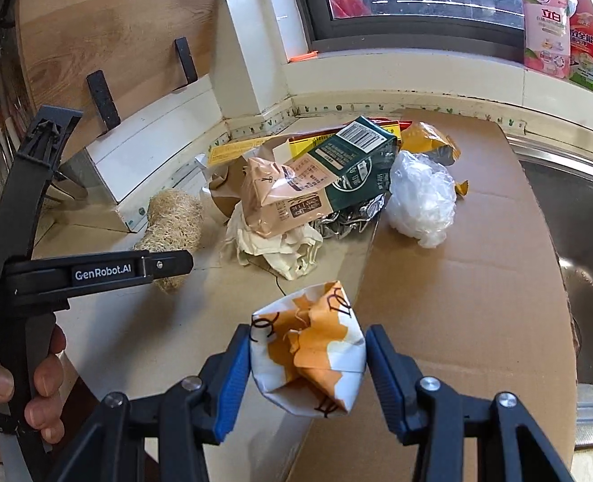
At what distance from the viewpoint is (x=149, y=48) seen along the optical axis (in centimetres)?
25.6

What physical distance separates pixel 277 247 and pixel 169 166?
0.962ft

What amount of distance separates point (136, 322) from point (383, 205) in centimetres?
24.8

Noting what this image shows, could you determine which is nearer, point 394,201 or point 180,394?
point 180,394

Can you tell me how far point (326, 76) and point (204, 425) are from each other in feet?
1.735

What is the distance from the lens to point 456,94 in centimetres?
36.0

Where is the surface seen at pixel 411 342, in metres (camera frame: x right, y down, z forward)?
(0.067, 0.058, 0.143)

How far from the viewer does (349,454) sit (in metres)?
0.106

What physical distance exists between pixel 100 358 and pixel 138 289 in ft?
0.276

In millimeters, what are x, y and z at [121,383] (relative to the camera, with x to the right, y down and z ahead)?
(-147, 114, 170)

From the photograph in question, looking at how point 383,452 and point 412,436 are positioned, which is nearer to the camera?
point 412,436

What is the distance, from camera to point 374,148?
0.164m

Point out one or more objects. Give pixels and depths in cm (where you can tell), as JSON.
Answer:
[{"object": "tan packet", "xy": [278, 197], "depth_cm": 15.4}, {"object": "crumpled orange-and-white paper cup", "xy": [309, 350], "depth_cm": 9.5}, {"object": "dark green carton", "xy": [354, 161], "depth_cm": 16.5}, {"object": "balled clear plastic bag", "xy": [421, 197]}]

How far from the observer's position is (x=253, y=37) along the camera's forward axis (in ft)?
1.230

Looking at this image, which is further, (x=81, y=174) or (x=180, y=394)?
(x=81, y=174)

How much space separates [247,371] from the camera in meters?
0.101

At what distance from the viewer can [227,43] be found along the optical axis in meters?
0.359

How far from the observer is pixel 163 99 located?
35.5 centimetres
